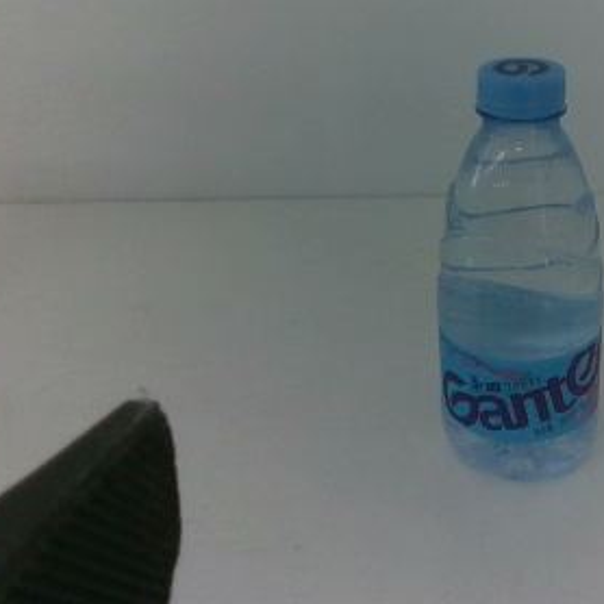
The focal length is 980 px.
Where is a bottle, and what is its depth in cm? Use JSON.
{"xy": [518, 248], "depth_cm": 35.4}
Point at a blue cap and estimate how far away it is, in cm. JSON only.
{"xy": [518, 81], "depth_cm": 33.7}
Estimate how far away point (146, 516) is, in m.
0.11
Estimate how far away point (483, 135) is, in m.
0.35
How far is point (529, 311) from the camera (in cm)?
36.1
